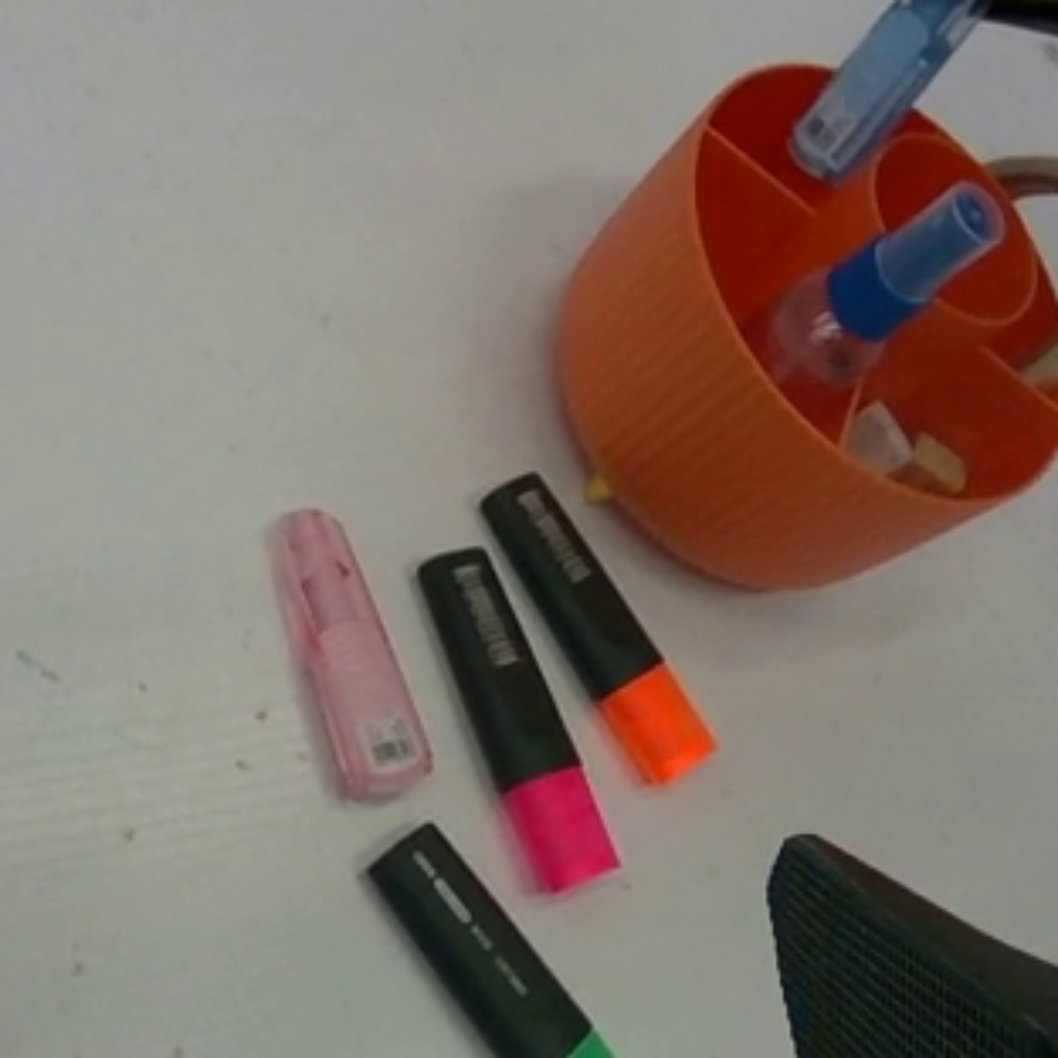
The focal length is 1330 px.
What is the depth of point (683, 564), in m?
0.446
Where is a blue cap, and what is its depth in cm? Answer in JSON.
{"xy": [890, 279], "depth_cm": 32.3}
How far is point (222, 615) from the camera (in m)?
0.367
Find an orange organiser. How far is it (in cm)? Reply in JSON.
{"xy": [754, 493], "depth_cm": 38.0}
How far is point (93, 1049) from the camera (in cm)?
31.9
